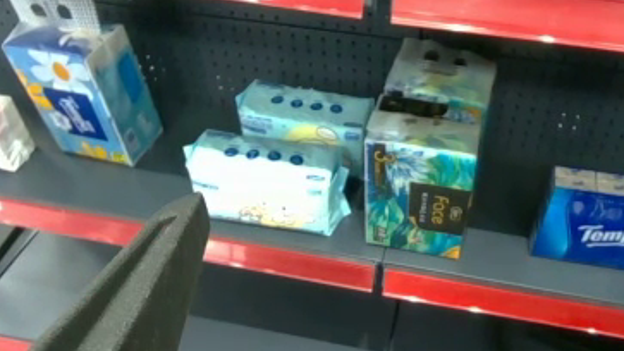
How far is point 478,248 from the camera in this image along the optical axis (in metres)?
0.740

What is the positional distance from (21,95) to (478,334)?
2.920 ft

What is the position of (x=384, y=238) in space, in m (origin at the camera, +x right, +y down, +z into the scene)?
(0.096, 0.084, 0.737)

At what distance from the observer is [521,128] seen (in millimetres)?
841

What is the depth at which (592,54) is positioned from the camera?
742 millimetres

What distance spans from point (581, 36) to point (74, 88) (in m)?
0.648

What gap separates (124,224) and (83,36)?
0.831 feet

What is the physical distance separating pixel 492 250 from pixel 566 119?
0.782ft

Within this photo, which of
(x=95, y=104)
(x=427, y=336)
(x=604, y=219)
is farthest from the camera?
(x=427, y=336)

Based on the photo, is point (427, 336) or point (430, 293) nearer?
point (430, 293)

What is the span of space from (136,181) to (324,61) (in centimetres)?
32.8

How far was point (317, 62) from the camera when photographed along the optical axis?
2.889 feet

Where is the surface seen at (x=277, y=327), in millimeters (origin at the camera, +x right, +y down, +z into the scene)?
(-62, 284, 1043)

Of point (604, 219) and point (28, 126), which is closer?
point (604, 219)

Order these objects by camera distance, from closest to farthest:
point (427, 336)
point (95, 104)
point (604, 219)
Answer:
point (604, 219) < point (95, 104) < point (427, 336)

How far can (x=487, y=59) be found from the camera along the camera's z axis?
78.5cm

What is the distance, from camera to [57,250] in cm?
121.0

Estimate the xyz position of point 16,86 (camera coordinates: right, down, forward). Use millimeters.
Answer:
(-483, -142, 1023)

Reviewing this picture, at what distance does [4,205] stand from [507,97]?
736 millimetres

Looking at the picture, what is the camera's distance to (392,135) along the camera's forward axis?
637 mm

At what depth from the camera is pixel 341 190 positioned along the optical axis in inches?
29.89

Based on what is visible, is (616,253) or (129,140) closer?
(616,253)

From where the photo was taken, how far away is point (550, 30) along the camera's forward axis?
17.93 inches
